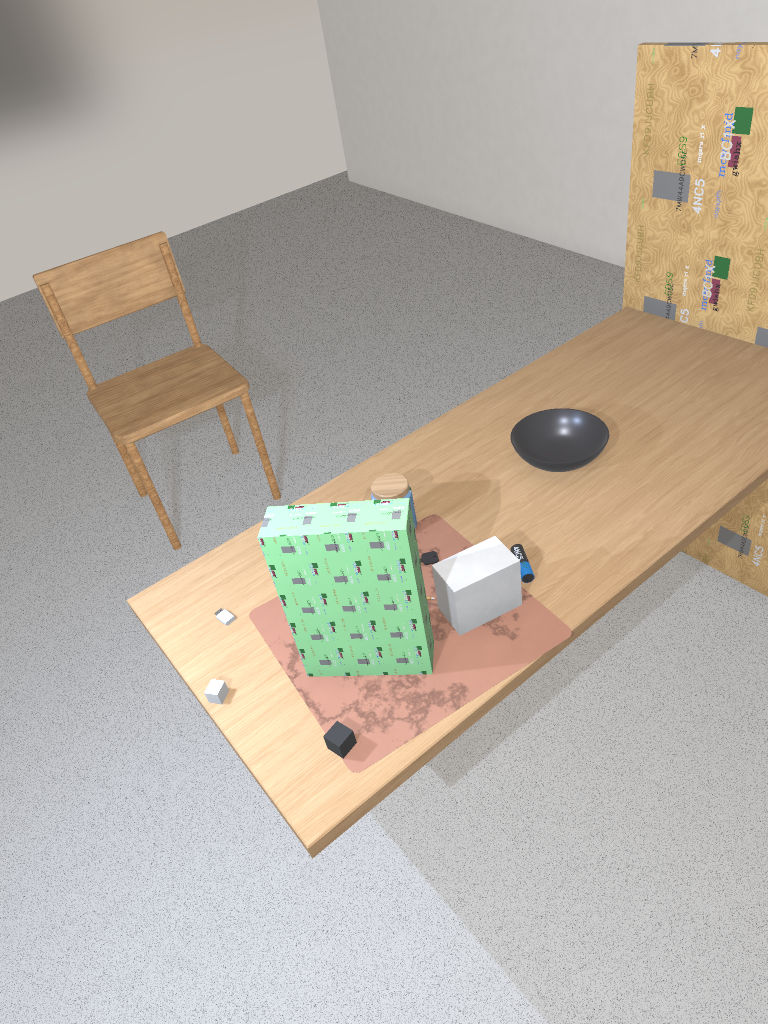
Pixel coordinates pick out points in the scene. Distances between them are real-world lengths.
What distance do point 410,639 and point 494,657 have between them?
0.137 meters

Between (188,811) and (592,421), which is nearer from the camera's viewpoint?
(592,421)

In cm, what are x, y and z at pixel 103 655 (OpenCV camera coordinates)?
(-81.4, 41.6, 209.3)

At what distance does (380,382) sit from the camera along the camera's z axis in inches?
120.13

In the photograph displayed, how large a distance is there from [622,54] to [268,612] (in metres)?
3.029

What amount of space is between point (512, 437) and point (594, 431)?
0.511 feet

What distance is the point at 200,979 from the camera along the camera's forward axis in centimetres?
139.7

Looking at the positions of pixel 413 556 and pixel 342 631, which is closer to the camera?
pixel 413 556

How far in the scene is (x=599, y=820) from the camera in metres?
1.510

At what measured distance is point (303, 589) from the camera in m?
0.933

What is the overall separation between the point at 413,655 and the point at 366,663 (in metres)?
0.071

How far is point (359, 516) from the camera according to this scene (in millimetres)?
879

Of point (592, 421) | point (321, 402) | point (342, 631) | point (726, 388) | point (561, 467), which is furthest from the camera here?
point (321, 402)

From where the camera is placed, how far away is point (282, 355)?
3.388 meters

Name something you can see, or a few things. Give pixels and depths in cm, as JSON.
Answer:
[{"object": "bowl", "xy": [559, 439], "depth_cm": 139.2}, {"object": "block", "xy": [216, 691], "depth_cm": 103.3}]

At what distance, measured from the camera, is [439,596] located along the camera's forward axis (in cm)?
108.6

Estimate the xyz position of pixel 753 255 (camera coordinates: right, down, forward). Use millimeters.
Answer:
(749, -520, 1463)

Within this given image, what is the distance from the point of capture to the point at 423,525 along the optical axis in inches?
50.09
